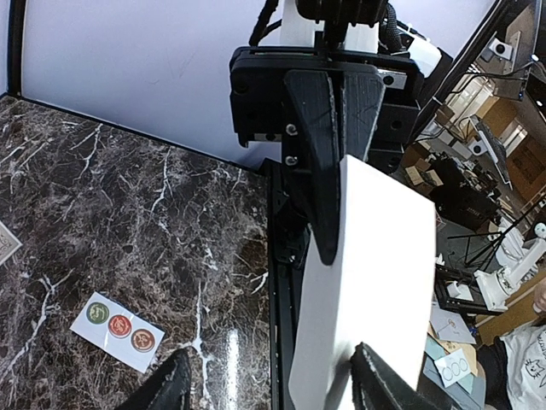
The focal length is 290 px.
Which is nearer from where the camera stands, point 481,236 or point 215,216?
point 215,216

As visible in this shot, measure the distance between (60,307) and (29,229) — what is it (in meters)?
0.14

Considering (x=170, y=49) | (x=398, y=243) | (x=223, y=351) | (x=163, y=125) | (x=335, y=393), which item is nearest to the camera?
(x=335, y=393)

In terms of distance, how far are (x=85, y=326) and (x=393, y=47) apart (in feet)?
1.51

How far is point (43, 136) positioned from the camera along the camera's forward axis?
471 millimetres

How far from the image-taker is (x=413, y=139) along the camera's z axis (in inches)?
26.27

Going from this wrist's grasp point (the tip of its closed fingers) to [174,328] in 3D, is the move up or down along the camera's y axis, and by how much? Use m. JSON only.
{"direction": "down", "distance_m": 0.115}

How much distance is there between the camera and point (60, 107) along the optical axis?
59.9cm

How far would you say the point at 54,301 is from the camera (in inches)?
12.14

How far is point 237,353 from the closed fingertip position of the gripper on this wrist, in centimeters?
33.4

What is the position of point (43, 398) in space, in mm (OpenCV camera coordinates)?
(-261, 225, 222)

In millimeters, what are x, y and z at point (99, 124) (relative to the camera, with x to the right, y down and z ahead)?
(-374, -184, 569)

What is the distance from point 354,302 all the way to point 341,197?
37 millimetres

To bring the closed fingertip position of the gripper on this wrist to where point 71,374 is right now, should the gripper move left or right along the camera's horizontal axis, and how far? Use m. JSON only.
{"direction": "left", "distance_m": 0.239}

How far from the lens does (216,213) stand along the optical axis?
548 mm

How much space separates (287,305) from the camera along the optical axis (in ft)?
1.56

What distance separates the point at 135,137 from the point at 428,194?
11.032ft

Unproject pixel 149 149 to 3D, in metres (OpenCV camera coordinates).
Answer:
(-0.249, -0.123, 0.588)

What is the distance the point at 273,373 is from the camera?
1.251 ft

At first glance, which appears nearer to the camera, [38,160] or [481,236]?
[38,160]

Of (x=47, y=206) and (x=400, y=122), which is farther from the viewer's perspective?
(x=47, y=206)

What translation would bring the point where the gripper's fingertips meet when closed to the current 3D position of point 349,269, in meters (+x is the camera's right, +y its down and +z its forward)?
(0.025, -0.033, 0.001)

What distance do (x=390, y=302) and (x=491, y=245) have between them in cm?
339.8

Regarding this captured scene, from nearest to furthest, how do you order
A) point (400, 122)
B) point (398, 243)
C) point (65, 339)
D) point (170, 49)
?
point (398, 243) < point (400, 122) < point (65, 339) < point (170, 49)

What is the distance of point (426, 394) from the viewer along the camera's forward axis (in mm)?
445

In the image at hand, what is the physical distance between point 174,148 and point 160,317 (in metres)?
0.38

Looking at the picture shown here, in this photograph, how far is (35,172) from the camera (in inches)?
16.29
